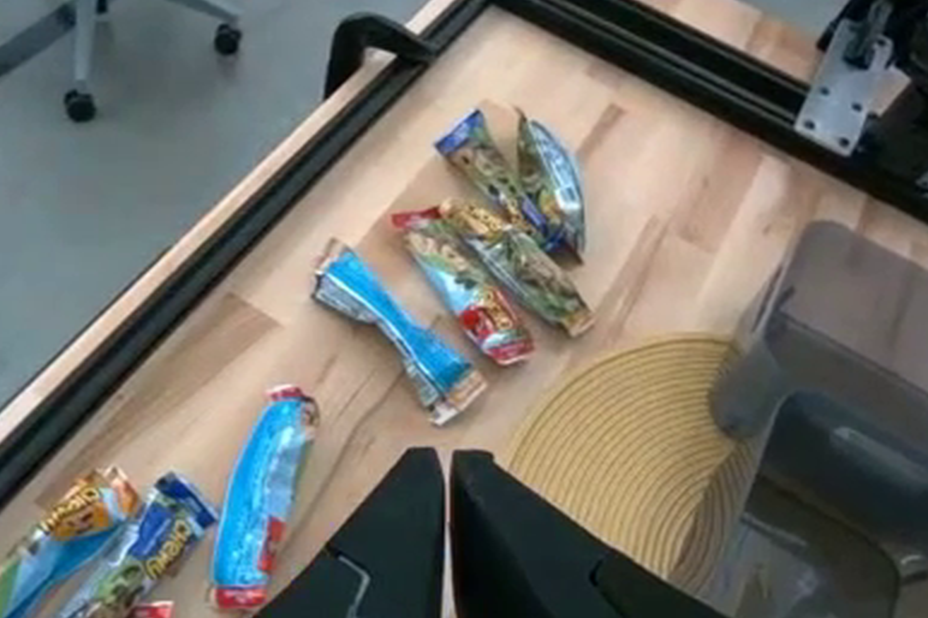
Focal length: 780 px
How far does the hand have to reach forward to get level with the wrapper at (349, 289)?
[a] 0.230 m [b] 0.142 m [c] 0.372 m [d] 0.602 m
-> c
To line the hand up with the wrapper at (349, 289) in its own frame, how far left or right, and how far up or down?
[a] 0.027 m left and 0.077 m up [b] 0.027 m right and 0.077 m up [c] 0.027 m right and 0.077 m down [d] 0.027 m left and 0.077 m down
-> d
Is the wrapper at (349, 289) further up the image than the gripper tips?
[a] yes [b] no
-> a
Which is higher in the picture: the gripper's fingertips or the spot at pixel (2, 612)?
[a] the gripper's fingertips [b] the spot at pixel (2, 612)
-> a
